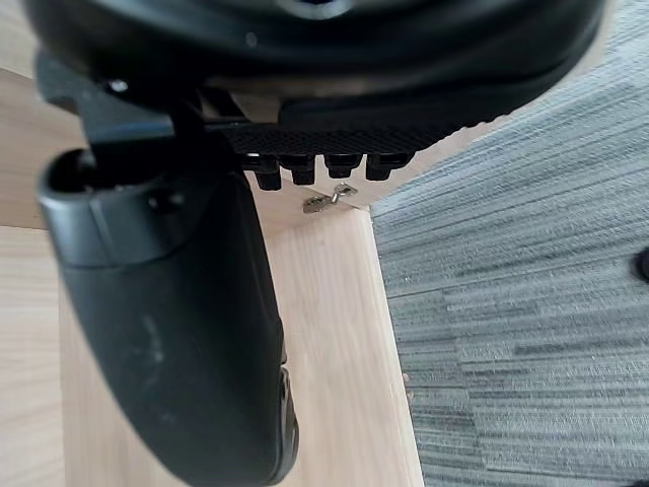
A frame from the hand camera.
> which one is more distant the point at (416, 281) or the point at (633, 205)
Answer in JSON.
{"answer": "point at (416, 281)"}
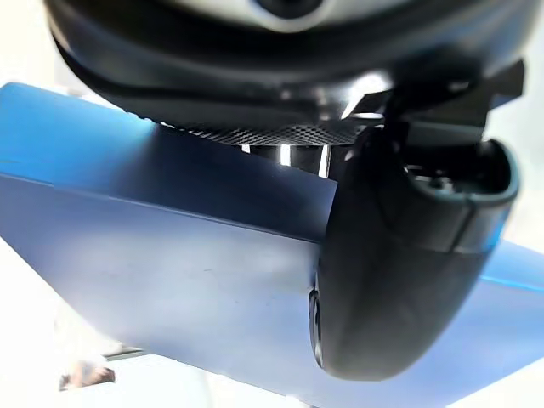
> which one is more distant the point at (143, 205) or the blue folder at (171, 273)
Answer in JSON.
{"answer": "blue folder at (171, 273)"}
